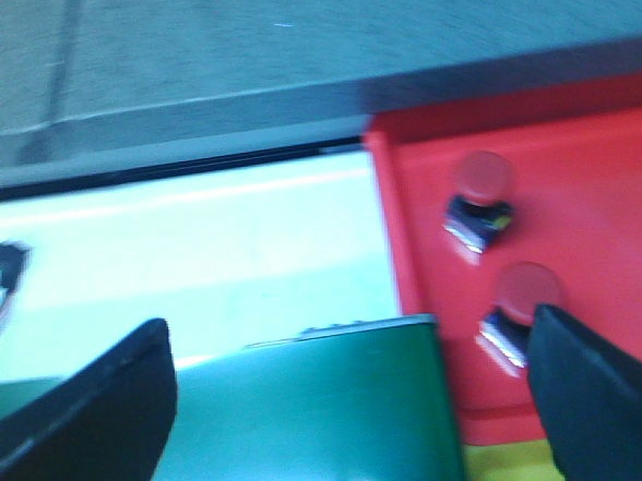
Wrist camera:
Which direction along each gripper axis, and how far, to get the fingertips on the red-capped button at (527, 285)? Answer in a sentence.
The gripper should go 3.8 inches right, 3.0 inches down and 6.6 inches forward.
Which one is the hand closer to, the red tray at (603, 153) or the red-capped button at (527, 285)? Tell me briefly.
The red-capped button — that one's closer.
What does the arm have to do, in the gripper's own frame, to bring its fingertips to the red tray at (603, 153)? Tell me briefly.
Go 7.7 inches right, 1.5 inches down and 12.4 inches forward.
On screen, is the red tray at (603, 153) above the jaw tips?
Yes.
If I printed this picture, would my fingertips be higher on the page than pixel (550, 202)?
No.
